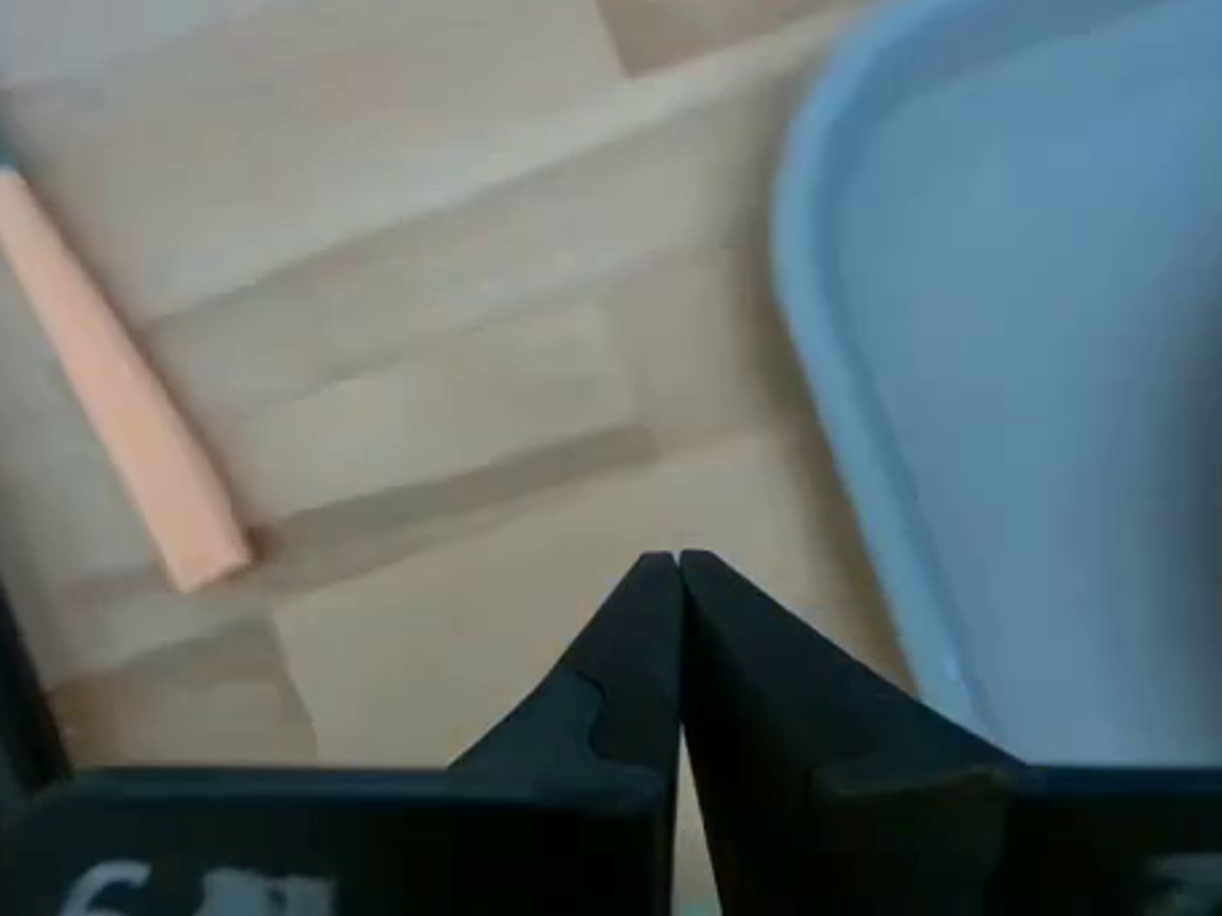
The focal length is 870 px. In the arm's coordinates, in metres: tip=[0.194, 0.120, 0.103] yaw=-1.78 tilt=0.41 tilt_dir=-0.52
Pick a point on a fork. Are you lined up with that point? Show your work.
Fork: at (183, 511)
Spot straight below the gripper: (567, 534)
Offset right in the picture ≈ -0.092 m
Offset up in the picture ≈ 0.006 m
Picture right, in the arm's axes = (cos(yaw), sin(yaw)) = (cos(-1.78), sin(-1.78)) = (-0.208, -0.978)
Picture up, in the arm's axes = (-sin(yaw), cos(yaw)) = (0.978, -0.208)
Move = offset right * picture right + offset up * picture up = -0.092 * (-0.208, -0.978) + 0.006 * (0.978, -0.208) = (0.025, 0.089) m
New position = tip + move = (0.194, 0.120) + (0.025, 0.089) = (0.219, 0.209) m
Distance to move = sqrt(0.025^2 + 0.089^2) = 0.092 m
Lined up (within 0.02 m)? 0.092 >= 0.02, so no
